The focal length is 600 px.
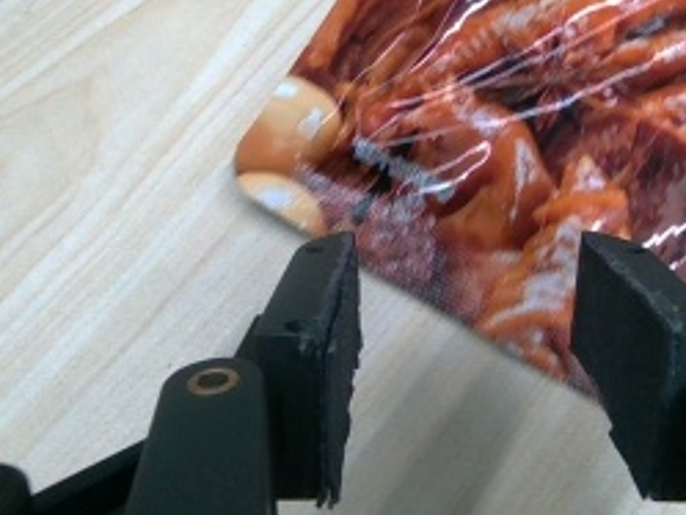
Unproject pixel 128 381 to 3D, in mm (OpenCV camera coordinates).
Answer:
(-46, 27, 138)

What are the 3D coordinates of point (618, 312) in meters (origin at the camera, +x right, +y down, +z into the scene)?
(0.039, 0.008, 0.080)

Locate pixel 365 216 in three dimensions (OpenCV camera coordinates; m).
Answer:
(0.005, -0.010, 0.139)

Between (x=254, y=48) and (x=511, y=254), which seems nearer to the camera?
(x=511, y=254)

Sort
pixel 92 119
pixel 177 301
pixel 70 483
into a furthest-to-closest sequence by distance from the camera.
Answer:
1. pixel 92 119
2. pixel 177 301
3. pixel 70 483

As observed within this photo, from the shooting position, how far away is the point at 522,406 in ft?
0.406

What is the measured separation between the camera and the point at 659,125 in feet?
0.410

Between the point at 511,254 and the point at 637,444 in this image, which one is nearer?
the point at 637,444

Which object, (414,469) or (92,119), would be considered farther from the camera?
(92,119)

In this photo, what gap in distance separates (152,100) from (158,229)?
3.8 cm

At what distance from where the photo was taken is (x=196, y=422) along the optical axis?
0.064m

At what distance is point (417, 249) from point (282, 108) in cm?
4.9

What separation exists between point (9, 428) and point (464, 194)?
0.365 feet

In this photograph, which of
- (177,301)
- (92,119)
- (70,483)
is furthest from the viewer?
(92,119)

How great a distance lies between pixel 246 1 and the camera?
171 millimetres

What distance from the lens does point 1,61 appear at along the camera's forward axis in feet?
0.575

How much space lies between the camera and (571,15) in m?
0.136

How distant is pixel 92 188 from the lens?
0.157m

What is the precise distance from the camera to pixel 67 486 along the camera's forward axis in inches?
2.64

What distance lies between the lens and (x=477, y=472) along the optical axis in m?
0.121

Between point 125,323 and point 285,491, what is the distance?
0.258 ft

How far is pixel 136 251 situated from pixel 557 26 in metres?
0.114
